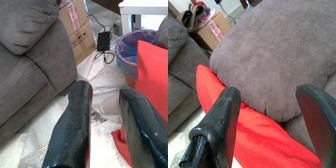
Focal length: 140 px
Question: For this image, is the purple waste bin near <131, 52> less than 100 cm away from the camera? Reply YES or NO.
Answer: YES.

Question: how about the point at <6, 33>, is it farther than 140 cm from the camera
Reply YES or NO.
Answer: NO.

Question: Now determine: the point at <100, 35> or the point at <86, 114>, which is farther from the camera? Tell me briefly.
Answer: Looks like the point at <100, 35>.

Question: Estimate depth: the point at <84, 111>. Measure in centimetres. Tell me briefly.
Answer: It's 6.7 cm away.

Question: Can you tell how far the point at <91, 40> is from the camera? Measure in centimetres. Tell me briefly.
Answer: Its depth is about 108.0 cm.

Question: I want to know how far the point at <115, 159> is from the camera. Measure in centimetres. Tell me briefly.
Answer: I'd estimate 66.3 cm.

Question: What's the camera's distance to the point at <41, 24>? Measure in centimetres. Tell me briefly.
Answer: I'd estimate 58.1 cm.

